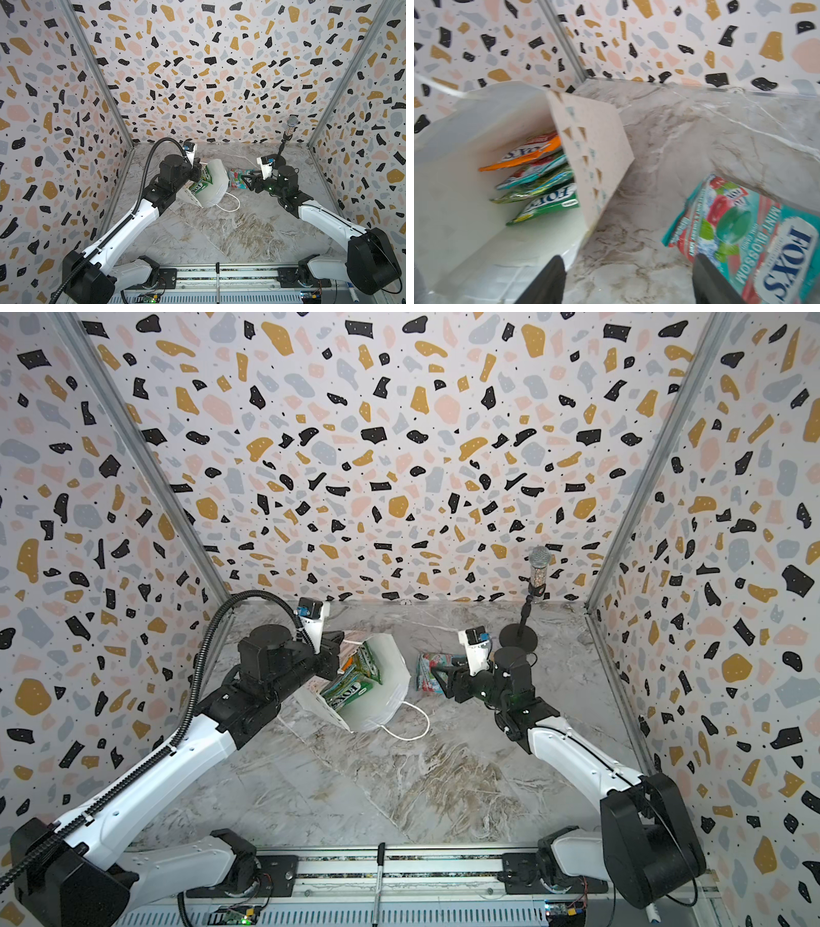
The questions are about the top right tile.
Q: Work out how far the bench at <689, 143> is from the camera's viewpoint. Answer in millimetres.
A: 392mm
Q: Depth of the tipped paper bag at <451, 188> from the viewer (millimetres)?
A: 272mm
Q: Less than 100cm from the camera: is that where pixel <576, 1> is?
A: yes
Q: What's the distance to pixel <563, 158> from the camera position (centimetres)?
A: 31.2cm
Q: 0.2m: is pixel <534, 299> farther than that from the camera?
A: no
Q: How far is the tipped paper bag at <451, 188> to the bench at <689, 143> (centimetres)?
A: 37.4cm
